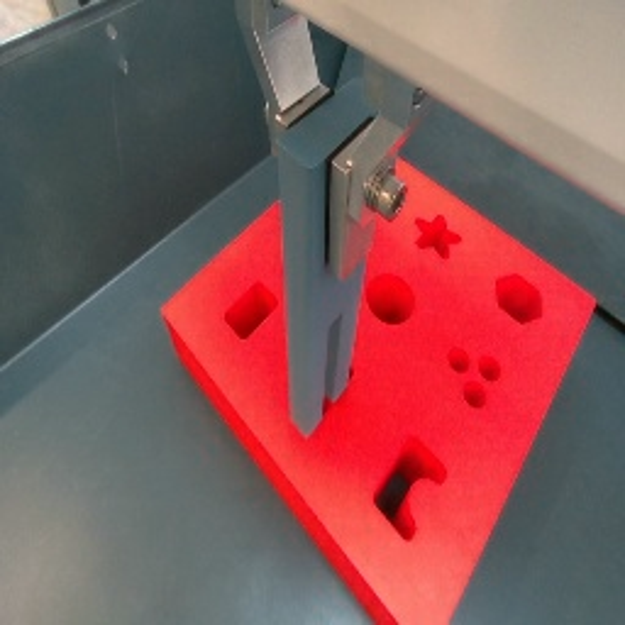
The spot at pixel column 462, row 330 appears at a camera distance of 26.4 centimetres.
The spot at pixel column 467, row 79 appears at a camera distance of 7.0 centimetres.
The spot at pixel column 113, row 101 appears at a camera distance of 30.4 centimetres.
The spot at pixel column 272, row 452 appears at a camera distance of 22.5 centimetres.
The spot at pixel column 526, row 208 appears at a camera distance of 35.3 centimetres.
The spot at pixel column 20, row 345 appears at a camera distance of 31.1 centimetres.
